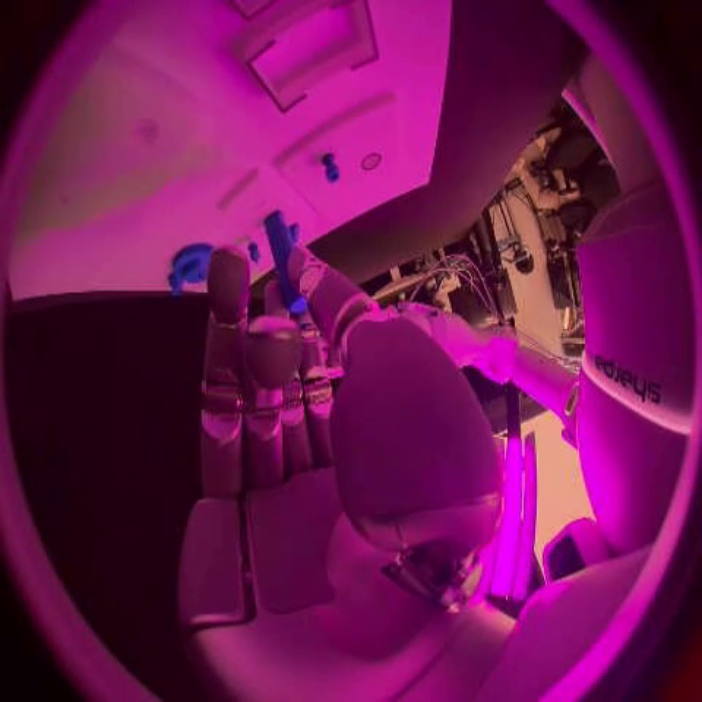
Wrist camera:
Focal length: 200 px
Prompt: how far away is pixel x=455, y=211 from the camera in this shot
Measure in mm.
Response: 368mm.

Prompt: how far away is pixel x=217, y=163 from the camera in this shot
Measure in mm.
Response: 108mm.

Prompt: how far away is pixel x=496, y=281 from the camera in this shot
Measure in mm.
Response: 532mm.

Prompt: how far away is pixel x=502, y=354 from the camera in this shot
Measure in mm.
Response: 419mm.

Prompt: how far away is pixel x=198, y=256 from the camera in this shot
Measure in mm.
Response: 184mm.

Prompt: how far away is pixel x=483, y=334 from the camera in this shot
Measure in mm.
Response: 434mm.

